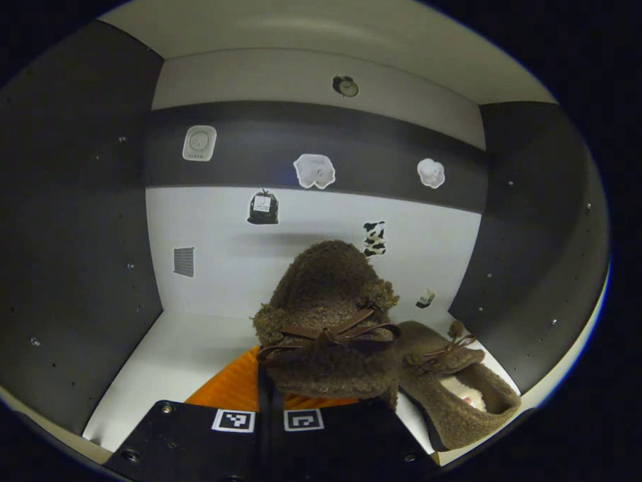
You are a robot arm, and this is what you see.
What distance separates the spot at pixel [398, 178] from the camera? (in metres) About 0.276 metres.
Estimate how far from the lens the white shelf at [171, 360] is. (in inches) Close to 7.3 inches.
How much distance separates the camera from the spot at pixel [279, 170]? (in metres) The depth is 0.247 metres.
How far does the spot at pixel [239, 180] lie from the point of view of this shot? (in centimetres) It's about 24.0 centimetres away.
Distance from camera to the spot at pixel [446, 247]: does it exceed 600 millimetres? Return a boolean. False
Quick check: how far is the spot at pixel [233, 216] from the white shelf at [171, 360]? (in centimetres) Somewhere around 21.2 centimetres.
